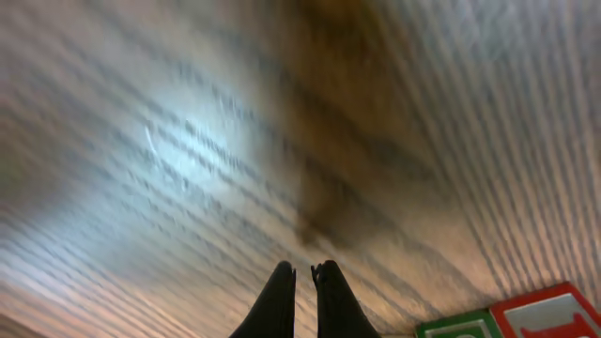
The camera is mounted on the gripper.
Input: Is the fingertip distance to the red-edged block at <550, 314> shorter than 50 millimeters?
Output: no
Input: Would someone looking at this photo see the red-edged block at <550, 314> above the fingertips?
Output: no
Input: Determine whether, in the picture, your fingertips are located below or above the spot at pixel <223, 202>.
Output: below
